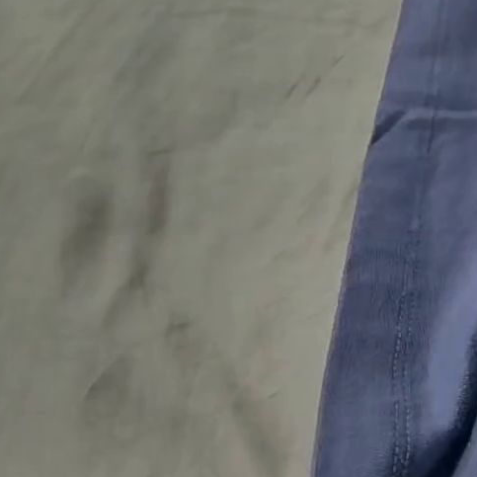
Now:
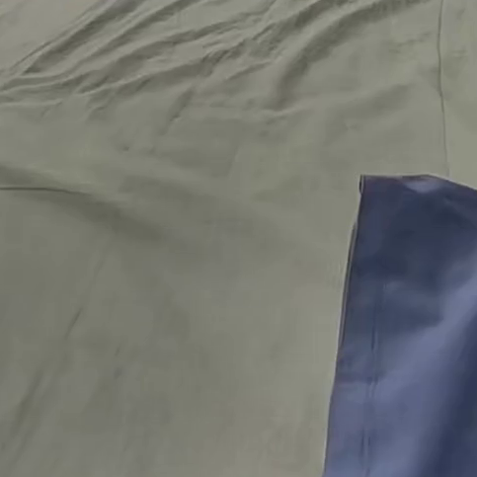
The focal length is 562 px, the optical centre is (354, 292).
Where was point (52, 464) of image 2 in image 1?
out of view
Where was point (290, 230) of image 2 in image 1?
out of view
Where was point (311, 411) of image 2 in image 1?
out of view
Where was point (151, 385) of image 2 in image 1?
out of view
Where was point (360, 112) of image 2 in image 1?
out of view
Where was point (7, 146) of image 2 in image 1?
out of view
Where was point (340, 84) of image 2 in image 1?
out of view
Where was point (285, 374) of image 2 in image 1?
out of view
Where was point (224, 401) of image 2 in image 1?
out of view
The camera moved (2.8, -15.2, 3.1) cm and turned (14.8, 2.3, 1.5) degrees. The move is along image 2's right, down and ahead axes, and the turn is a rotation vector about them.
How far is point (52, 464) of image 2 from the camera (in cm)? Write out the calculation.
Match in image 1: out of view, so can't triangulate
Estimated depth ≈ 21.6 cm
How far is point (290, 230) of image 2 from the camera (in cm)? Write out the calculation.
Match in image 1: out of view, so can't triangulate
Estimated depth ≈ 32.2 cm
